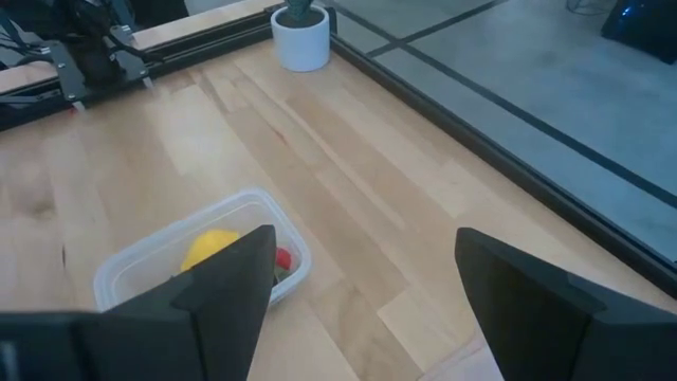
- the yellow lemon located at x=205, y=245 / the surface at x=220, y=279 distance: 28.4 centimetres
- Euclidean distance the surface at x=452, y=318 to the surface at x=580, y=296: 29.2 centimetres
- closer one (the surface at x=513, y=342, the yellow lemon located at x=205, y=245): the surface at x=513, y=342
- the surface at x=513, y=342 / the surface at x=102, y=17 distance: 62.3 centimetres
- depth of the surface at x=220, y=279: 7.1 centimetres
